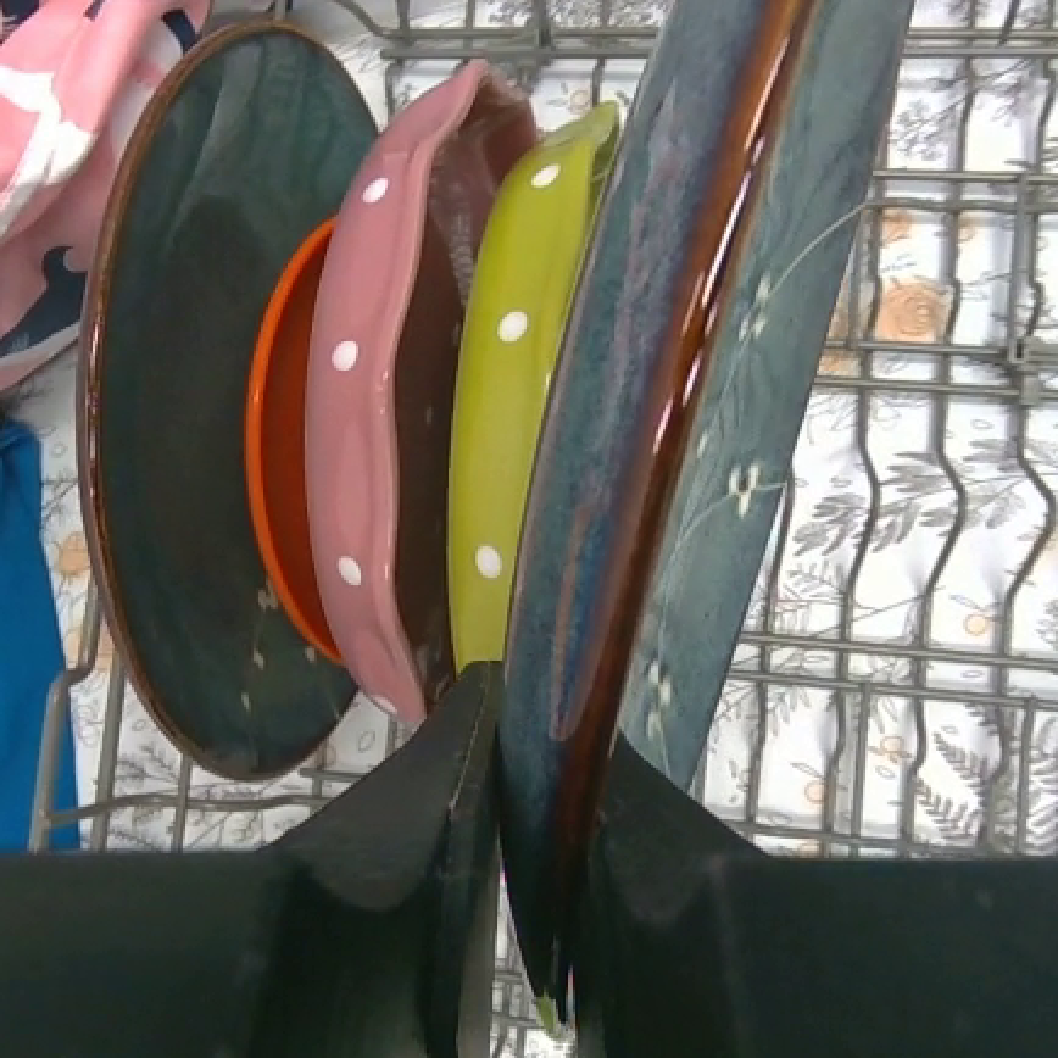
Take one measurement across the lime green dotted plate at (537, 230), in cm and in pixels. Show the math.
True size ≈ 12.4 cm
Edges: (451, 630), (563, 127)
Size in pixels = √((563 − 451)² + (630 − 127)²) = 515 px
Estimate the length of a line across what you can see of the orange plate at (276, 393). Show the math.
True size ≈ 9.9 cm
Edges: (287, 265), (293, 623)
Size in pixels = √((293 − 287)² + (623 − 265)²) = 358 px
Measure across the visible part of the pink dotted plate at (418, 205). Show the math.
True size ≈ 14.8 cm
Edges: (354, 679), (447, 81)
Size in pixels = √((447 − 354)² + (679 − 81)²) = 605 px
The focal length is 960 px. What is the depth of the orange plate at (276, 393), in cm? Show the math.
Distance = focal length × true size / size in pixels = 960 × 9.9 / 358 = 26.5 cm
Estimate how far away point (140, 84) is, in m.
0.305
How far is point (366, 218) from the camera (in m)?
0.210
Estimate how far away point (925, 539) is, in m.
0.367
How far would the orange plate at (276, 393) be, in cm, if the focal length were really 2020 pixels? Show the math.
Distance = focal length × true size / size in pixels = 2020 × 9.9 / 358 = 55.9 cm
